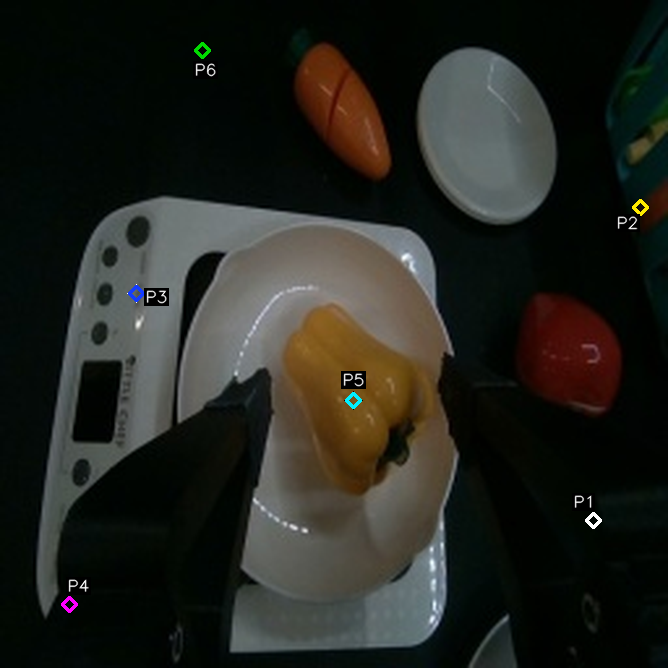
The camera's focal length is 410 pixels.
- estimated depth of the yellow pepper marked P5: 167 millimeters
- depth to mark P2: 261 millimeters
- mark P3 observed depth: 203 millimeters
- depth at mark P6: 252 millimeters
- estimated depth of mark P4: 69 millimeters
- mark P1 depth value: 72 millimeters
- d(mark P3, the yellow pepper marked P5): 117 millimeters
